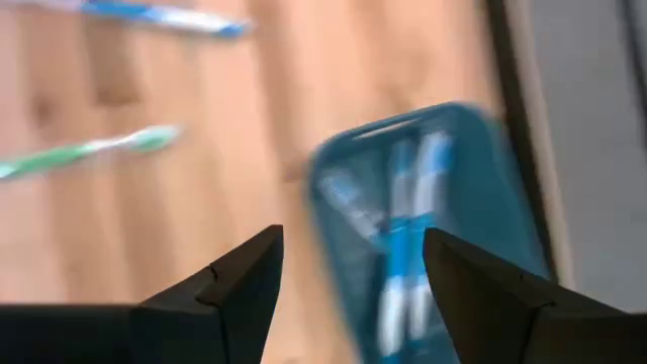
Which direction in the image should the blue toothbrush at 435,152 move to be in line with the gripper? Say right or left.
left

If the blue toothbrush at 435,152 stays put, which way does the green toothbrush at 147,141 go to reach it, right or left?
right

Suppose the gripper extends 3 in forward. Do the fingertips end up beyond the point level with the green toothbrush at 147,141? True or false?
false

